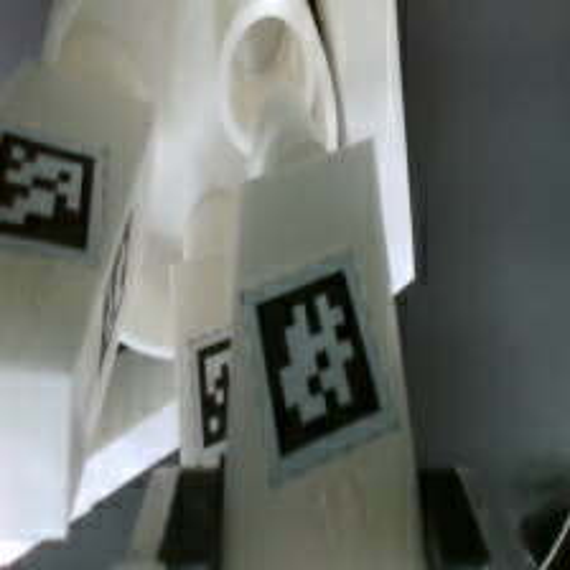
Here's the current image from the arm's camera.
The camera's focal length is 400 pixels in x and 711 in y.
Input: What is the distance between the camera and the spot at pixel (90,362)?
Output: 91 millimeters.
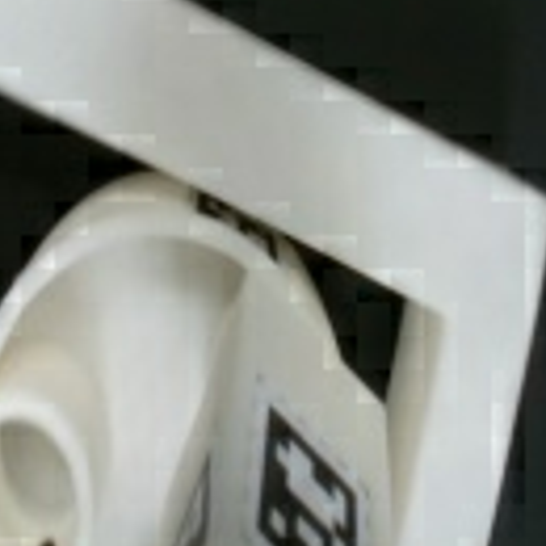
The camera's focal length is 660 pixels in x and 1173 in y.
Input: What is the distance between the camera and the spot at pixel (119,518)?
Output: 176 millimeters.
